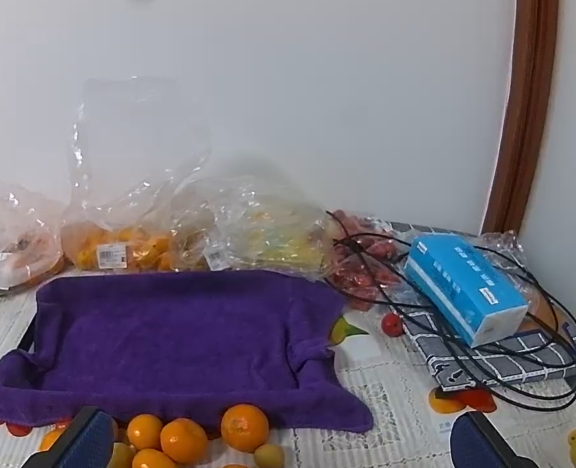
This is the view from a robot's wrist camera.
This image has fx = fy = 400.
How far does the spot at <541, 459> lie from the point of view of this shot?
281 mm

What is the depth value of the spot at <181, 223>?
508 mm

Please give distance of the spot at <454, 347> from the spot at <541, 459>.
165 mm

